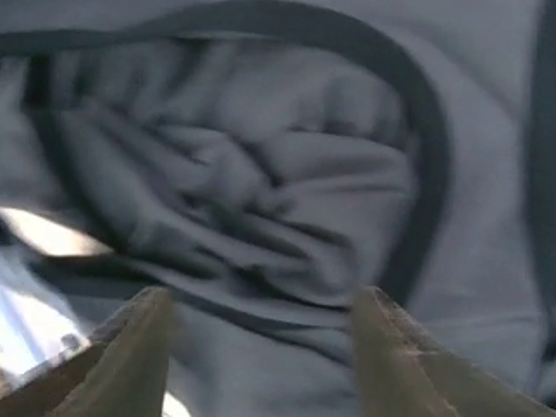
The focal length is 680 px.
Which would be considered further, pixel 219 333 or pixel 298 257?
pixel 219 333

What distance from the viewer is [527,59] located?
27.7 cm

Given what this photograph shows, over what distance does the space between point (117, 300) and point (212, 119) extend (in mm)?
95

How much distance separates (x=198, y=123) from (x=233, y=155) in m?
0.030

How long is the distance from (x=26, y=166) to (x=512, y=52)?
10.76 inches

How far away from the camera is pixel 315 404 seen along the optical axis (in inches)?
11.92

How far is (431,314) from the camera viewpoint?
0.256 m

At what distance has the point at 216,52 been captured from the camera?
0.309 m

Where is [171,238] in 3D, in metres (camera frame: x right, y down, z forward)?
(-0.048, 0.014, 0.304)

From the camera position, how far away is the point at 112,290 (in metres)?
0.317

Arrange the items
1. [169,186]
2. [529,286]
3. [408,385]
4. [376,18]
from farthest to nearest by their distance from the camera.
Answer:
[169,186]
[376,18]
[529,286]
[408,385]

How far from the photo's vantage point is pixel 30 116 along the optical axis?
1.107 feet

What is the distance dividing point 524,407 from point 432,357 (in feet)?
0.072

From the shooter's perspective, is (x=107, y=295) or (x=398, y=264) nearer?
(x=398, y=264)

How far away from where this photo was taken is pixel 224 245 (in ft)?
0.965

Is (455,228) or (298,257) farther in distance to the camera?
(298,257)

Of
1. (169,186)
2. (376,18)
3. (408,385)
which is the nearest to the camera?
(408,385)

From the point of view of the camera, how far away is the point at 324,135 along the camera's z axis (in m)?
0.291

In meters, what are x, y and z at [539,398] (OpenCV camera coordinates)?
(0.105, 0.076, 0.268)

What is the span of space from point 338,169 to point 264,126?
39 millimetres

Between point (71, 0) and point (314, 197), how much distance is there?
0.418 feet

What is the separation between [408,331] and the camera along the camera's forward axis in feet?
0.375

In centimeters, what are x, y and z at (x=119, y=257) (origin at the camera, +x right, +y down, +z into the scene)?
(-7.6, 2.4, 32.6)
